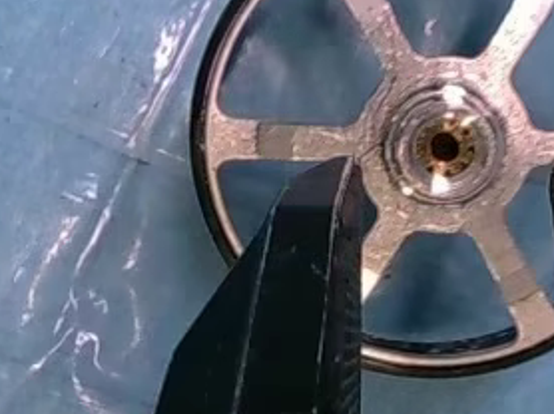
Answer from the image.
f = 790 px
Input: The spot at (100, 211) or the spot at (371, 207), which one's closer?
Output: the spot at (371, 207)
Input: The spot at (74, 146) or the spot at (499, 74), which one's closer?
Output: the spot at (499, 74)
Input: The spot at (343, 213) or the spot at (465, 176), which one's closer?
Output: the spot at (343, 213)
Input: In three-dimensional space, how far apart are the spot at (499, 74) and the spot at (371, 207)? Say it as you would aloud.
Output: twenty-seven millimetres
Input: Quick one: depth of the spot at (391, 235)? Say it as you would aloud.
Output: one hundred fifteen millimetres
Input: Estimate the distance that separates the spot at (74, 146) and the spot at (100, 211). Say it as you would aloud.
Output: twelve millimetres
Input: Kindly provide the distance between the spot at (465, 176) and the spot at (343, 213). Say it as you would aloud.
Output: thirty-six millimetres
